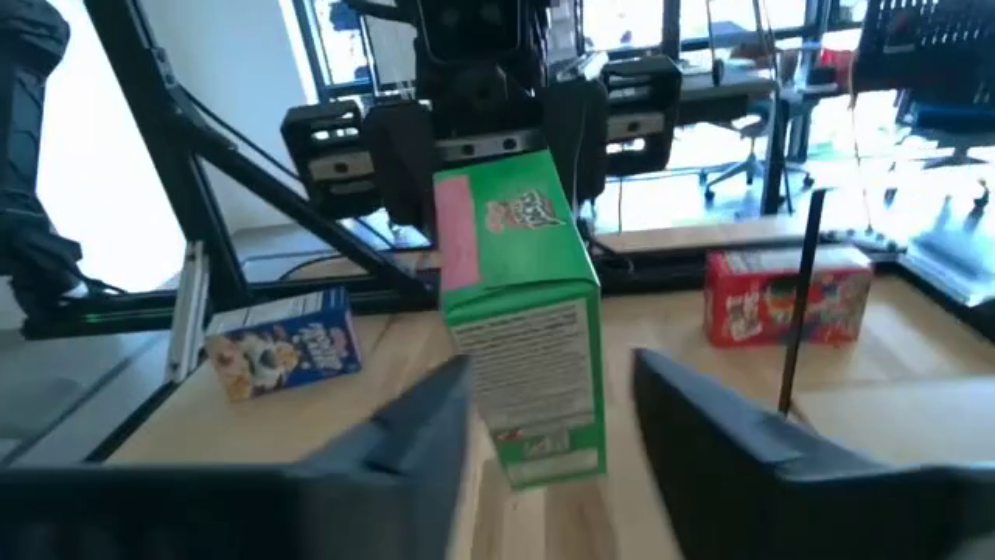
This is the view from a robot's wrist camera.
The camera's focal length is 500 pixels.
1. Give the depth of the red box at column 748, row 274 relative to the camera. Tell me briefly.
Roughly 0.413 metres from the viewpoint.
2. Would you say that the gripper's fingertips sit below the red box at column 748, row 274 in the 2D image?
Yes.
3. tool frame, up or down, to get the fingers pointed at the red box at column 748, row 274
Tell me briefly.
Move down.
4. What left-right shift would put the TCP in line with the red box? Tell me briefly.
0.188 metres right, more or less.
